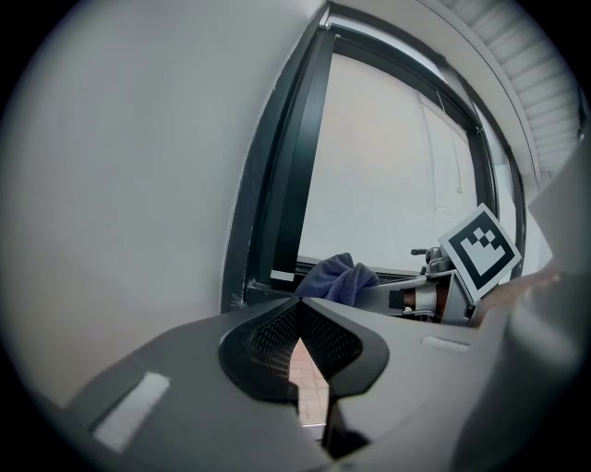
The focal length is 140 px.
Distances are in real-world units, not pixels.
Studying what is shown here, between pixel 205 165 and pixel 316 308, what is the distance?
0.522 ft

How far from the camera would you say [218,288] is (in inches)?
6.94

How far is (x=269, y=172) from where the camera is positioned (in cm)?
19.5

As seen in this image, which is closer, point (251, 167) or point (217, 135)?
point (217, 135)

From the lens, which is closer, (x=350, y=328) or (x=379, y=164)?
(x=350, y=328)

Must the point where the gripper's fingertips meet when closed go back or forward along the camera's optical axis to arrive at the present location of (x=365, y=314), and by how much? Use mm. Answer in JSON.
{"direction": "back", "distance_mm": 34}

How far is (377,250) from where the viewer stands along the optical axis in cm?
30.0

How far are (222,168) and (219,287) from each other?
16.0 centimetres

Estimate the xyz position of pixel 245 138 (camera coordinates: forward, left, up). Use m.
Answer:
(0.168, 0.074, 0.132)

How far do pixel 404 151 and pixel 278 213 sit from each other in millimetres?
403

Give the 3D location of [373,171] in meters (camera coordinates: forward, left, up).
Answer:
(0.297, -0.183, 0.146)

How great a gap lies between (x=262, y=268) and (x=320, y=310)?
0.441ft

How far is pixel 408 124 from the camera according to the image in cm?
30.7

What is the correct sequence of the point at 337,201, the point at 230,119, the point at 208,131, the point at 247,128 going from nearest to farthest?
1. the point at 208,131
2. the point at 230,119
3. the point at 247,128
4. the point at 337,201

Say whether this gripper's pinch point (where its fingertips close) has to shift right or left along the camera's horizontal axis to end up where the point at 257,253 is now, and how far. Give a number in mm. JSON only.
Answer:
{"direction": "left", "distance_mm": 67}

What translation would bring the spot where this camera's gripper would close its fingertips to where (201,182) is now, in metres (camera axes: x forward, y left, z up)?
(0.006, 0.101, 0.102)

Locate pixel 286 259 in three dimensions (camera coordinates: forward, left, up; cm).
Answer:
(19.6, 1.6, -3.9)

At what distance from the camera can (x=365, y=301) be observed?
14.0 cm

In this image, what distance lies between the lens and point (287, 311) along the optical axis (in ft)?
0.287

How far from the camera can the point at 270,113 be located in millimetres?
184

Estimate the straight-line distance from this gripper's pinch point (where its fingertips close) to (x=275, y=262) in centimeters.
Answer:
9.4

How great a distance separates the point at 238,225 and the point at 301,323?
145 mm

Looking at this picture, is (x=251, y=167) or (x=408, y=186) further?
(x=408, y=186)

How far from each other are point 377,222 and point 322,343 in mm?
295

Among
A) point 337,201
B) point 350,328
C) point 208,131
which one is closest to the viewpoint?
point 350,328

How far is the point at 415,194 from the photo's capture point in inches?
12.16

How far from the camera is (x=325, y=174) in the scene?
288mm
